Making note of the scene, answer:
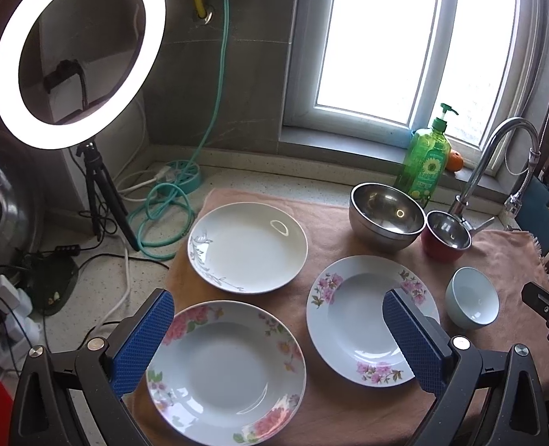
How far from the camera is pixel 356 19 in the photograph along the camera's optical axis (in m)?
0.459

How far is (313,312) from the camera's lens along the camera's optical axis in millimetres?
301

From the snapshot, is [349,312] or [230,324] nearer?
[230,324]

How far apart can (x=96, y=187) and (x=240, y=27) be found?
1.387ft

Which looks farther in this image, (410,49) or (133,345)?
(410,49)

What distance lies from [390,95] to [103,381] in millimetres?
780

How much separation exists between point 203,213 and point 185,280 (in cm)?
13.7

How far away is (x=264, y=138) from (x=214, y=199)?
21.4 centimetres

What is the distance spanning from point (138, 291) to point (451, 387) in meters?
0.413

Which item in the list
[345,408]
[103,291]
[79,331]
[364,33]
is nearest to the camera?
[345,408]

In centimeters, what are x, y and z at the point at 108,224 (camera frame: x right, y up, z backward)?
(-34.7, -0.5, -44.2)

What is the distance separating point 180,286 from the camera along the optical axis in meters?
0.334

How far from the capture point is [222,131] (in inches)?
22.73

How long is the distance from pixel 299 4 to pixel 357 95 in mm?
305

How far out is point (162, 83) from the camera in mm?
496

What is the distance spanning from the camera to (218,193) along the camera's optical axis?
0.485m

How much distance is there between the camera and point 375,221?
432 millimetres

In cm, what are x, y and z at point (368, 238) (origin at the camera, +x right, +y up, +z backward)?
(15.3, -2.6, -38.9)

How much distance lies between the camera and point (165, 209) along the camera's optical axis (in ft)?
1.629

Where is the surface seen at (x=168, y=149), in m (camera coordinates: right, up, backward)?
(-0.284, 0.194, -0.608)

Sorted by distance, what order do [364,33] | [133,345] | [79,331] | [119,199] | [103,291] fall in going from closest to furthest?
[133,345] → [79,331] → [103,291] → [119,199] → [364,33]

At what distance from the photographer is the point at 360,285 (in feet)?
1.145
